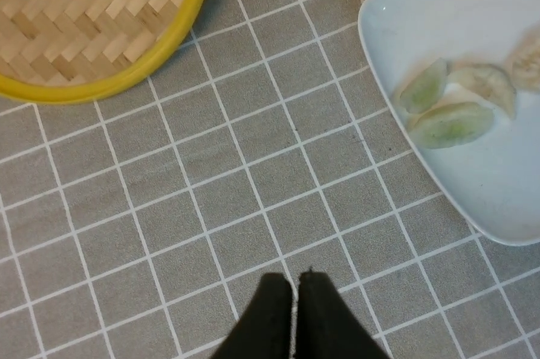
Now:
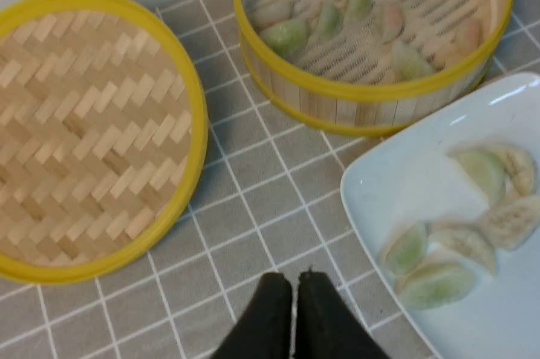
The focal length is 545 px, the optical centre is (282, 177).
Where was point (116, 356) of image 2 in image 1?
[119, 177]
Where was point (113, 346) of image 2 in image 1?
[115, 168]
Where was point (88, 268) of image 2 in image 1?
[86, 90]
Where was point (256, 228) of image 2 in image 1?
[263, 60]
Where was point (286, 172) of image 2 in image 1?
[298, 2]
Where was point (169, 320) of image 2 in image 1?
[172, 146]
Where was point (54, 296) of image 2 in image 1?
[51, 116]
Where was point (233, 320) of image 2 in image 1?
[237, 151]
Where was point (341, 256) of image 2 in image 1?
[353, 93]
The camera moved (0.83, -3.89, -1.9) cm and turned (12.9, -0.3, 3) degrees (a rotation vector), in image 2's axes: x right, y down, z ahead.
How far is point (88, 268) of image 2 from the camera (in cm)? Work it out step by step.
Match in image 1: (86, 90)
Lens distortion: small
Corrected for the turn = (86, 90) rotated by (-12.9, 0.3, -3) degrees = (90, 224)
Disparity in y = 224 - 268 = -44 px
Pixels from centre = 224 - 177 = 47 px
Depth = (focal length * move down - pixels from centre * move ahead) / disparity = (545 * (-3.89) - 47 * (-1.9)) / (-44) = (-2120.05 - (-89.3)) / (-44) = -2030.75 / (-44) = 46.2 cm
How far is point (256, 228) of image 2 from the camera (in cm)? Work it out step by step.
Match in image 1: (263, 60)
Lens distortion: small
Corrected for the turn = (263, 60) rotated by (-12.9, 0.3, -3) degrees = (263, 185)
Disparity in y = 185 - 228 = -43 px
Pixels from centre = 185 - 177 = 8 px
Depth = (focal length * move down - pixels from centre * move ahead) / disparity = (545 * (-3.89) - 8 * (-1.9)) / (-43) = (-2120.05 - (-15.2)) / (-43) = -2104.85 / (-43) = 48.9 cm
